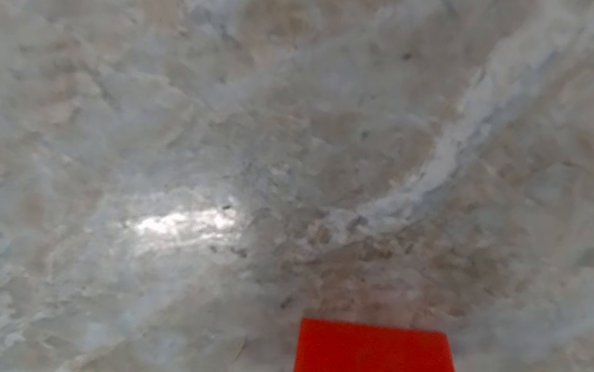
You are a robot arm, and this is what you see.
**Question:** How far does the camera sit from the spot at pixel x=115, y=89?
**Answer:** Estimated at 3.3 inches.

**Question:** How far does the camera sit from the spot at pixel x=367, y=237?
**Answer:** Estimated at 3.5 inches.

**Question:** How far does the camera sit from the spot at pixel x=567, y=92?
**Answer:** Estimated at 2.9 inches.

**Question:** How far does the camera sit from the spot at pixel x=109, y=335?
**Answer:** Estimated at 4.2 inches.

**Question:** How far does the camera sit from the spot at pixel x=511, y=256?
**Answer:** Estimated at 3.4 inches.

